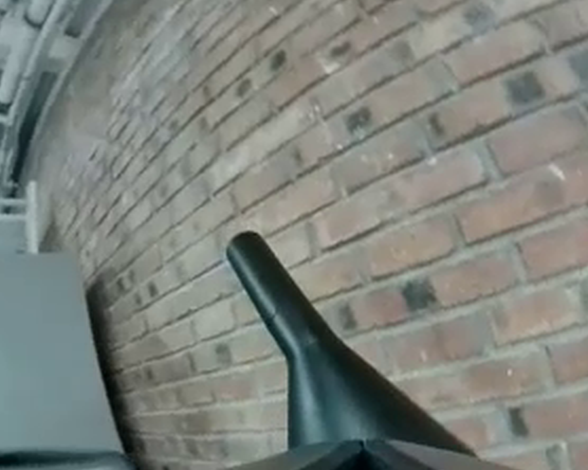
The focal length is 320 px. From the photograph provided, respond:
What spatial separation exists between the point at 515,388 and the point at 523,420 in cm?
4.0

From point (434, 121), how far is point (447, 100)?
3.0cm

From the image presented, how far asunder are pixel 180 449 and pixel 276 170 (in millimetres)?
631

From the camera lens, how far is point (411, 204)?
36.0cm

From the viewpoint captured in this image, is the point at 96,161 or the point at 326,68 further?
the point at 96,161

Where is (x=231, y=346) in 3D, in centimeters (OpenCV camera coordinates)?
(-11.0, 18.4, 53.1)

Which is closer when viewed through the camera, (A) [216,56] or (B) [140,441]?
(A) [216,56]

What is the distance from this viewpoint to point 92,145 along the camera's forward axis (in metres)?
0.97

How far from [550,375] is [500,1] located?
45.0cm

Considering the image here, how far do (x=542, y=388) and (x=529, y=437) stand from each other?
0.06 meters

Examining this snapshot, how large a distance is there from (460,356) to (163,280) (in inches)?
22.70

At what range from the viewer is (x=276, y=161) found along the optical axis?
0.49 m

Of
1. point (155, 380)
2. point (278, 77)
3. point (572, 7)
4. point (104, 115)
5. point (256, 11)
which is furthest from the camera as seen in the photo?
point (104, 115)

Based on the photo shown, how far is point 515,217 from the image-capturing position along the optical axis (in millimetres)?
286

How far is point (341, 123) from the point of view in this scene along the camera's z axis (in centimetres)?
42.8

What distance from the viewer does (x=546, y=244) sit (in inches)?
10.37

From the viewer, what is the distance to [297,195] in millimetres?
464

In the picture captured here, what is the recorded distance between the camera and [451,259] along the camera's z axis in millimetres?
327

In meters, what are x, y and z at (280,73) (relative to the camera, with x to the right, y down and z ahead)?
(-0.029, -0.258, 0.504)

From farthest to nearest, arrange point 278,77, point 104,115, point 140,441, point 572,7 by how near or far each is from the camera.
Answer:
point 104,115
point 140,441
point 278,77
point 572,7

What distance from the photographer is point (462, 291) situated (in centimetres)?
31.5

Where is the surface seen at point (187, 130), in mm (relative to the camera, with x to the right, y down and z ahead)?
(-214, -207, 641)

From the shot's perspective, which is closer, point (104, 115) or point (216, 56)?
point (216, 56)
